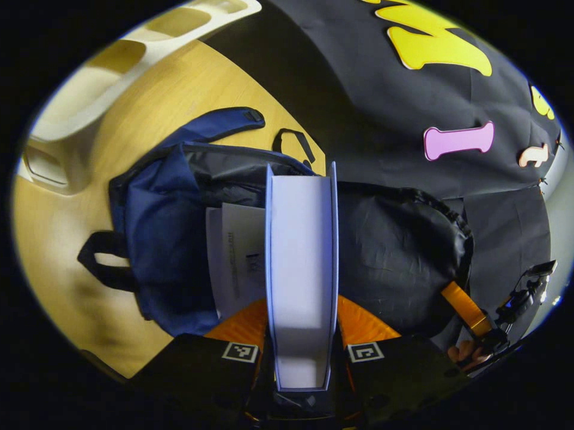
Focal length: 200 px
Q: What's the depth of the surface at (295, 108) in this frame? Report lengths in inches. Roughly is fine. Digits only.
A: 16
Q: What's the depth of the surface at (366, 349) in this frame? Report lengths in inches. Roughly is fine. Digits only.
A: 2
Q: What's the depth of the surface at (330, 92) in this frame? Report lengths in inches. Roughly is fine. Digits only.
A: 13
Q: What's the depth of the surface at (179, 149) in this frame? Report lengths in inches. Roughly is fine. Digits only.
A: 6
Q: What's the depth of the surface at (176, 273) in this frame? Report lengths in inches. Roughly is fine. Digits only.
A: 6
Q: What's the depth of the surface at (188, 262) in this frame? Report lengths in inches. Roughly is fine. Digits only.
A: 7
